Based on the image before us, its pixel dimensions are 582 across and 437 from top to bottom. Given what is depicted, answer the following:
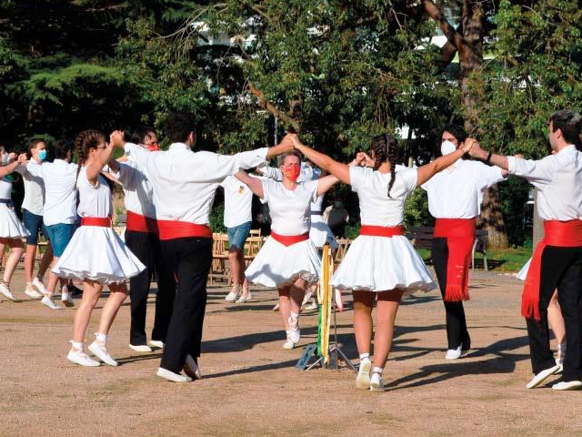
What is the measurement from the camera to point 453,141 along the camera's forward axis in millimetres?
11342

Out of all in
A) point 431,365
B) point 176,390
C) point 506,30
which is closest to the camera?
point 176,390

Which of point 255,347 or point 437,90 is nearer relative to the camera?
point 255,347

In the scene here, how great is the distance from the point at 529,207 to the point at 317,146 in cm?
804

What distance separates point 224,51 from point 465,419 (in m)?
28.9

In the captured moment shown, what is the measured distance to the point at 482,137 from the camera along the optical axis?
94.6ft

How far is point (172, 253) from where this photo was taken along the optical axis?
996 cm

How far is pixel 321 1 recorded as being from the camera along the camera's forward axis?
29.9 metres

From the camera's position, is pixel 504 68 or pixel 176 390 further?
pixel 504 68

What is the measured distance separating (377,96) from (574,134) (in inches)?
795

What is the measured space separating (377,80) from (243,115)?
4.62 m

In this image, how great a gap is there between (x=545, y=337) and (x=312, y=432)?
113 inches

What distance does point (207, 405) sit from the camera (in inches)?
344

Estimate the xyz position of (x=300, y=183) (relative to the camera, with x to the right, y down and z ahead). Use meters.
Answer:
(0.10, -0.36, 12.70)

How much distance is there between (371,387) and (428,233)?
1908cm

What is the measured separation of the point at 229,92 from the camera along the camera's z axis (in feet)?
117

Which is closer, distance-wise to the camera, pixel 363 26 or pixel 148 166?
pixel 148 166

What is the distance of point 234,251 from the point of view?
1804cm

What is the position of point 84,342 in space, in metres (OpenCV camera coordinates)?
(-1.97, 1.18, 11.92)

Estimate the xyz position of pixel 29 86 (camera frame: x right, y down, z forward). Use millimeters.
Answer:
(-7572, -3833, 36287)

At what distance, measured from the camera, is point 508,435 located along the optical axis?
768 centimetres

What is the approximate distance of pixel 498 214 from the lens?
33.5 m

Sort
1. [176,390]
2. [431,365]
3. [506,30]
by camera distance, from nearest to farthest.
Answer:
[176,390], [431,365], [506,30]
